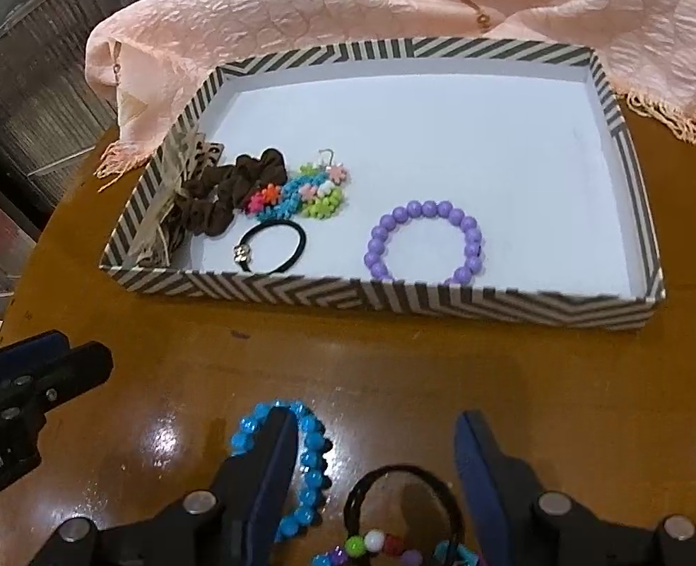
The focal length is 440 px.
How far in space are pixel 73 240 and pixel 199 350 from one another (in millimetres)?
221

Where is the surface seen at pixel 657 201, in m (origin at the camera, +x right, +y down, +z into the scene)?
(0.198, -0.056, 0.224)

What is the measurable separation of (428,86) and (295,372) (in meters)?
0.244

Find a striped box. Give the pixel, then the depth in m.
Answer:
(391,301), 0.211 m

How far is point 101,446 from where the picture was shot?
231 millimetres

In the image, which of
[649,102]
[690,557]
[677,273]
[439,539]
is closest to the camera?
[690,557]

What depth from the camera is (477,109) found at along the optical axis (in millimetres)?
294

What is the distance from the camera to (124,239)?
0.278 m

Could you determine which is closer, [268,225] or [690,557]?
[690,557]

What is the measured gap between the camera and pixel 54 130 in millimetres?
899

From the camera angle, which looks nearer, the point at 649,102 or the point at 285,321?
the point at 285,321

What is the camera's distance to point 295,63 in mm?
347

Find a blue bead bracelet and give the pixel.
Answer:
[311,462]

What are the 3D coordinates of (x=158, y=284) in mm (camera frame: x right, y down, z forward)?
(-121, 0, 258)

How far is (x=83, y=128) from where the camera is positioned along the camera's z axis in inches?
35.28

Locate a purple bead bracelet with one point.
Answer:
(377, 250)

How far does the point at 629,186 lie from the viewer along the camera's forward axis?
0.673ft

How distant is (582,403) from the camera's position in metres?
0.177

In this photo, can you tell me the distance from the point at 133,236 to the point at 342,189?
154 mm

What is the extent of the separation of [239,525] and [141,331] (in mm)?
232
